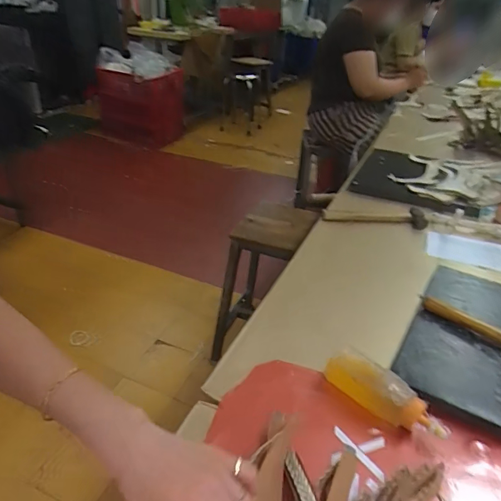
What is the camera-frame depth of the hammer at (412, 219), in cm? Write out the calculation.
Edge pixels: (324, 211), (428, 221)
Physical span across the line of sight ≈ 22.6 cm
Span in pixels = √((428 - 324)² + (221 - 211)²) = 104 px
Focal length ≈ 420 px
Depth = focal length × physical span / span in pixels = 420 × 22.6 / 104 = 91.3 cm
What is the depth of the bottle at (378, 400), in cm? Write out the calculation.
Edge pixels: (331, 357), (447, 436)
Physical span across the line of sight ≈ 16.1 cm
Span in pixels = √((447 - 331)² + (436 - 357)²) = 140 px
Depth = focal length × physical span / span in pixels = 420 × 16.1 / 140 = 48.3 cm
